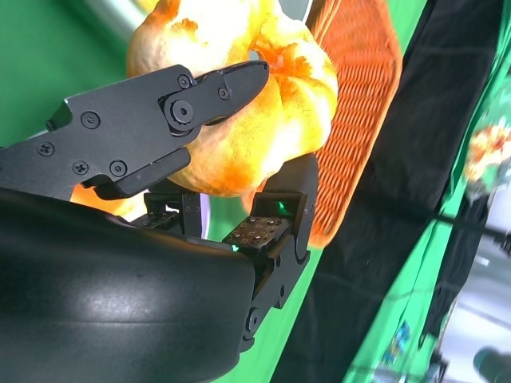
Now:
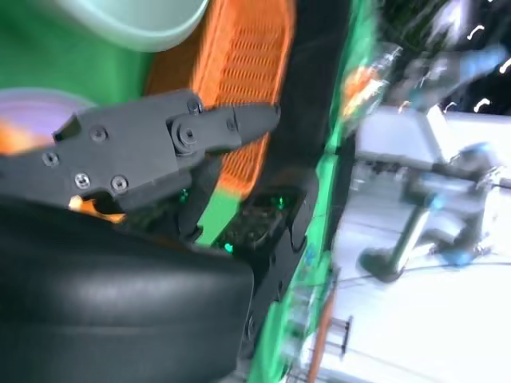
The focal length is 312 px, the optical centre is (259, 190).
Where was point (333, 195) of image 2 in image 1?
[445, 269]
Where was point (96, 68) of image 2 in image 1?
hidden
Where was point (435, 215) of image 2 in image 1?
out of view
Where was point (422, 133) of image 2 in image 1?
out of view
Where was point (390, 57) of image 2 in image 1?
out of view
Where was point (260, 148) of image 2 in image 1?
[345, 203]
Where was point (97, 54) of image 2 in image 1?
hidden
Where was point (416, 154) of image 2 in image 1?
out of view
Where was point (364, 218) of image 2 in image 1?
[490, 307]
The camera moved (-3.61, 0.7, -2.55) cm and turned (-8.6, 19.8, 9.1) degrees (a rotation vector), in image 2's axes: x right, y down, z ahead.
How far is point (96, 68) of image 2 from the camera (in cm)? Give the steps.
Same point in image 1: hidden, so can't triangulate
Depth ≈ 26.5 cm
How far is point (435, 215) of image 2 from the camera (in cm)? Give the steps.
Same point in image 1: out of view, so can't triangulate
Depth ≈ 159.4 cm
